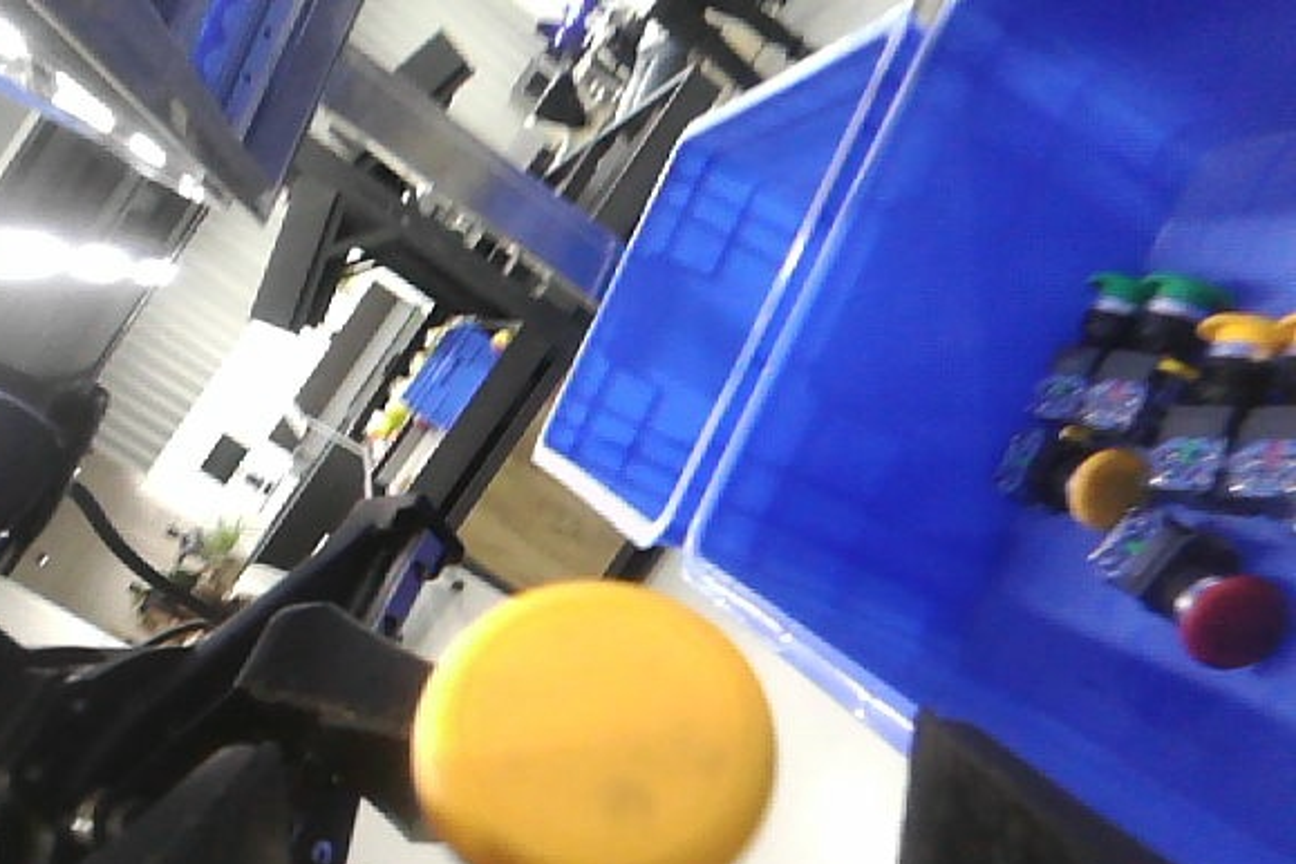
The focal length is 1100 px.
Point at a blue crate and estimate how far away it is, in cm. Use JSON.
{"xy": [762, 173], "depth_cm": 94.0}
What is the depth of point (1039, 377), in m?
0.574
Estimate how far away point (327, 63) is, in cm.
89.5
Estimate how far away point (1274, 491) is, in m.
0.419
